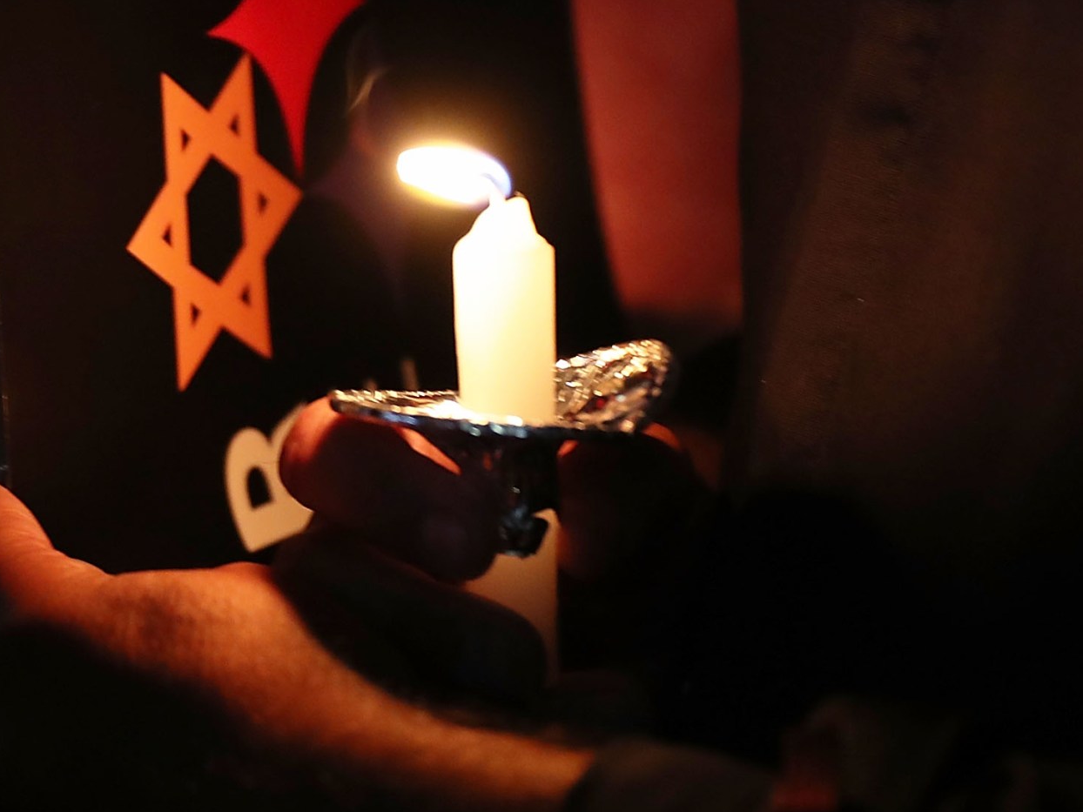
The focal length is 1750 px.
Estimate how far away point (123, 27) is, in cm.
39.5
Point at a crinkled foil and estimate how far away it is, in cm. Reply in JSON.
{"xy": [529, 446], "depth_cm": 36.9}
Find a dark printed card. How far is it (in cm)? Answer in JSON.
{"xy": [253, 115], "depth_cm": 44.0}
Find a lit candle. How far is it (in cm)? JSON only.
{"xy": [501, 338], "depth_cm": 37.1}
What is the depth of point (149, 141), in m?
0.41
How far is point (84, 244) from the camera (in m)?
0.39
